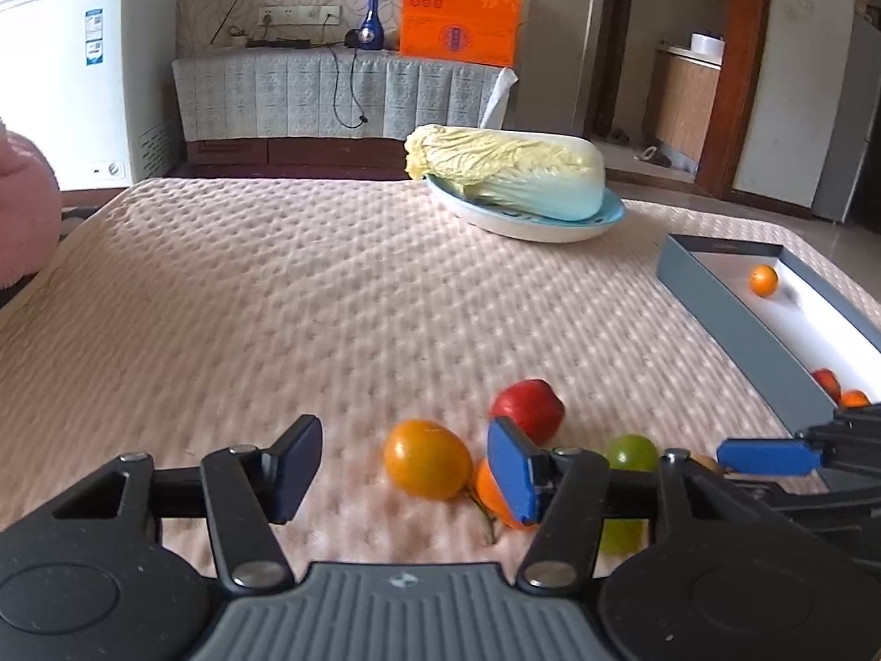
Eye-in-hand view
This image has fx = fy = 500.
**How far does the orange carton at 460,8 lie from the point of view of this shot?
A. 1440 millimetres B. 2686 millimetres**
A

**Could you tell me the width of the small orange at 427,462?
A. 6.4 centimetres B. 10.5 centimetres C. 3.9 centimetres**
C

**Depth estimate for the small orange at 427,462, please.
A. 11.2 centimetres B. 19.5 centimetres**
B

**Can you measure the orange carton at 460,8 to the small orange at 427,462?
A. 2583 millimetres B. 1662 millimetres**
B

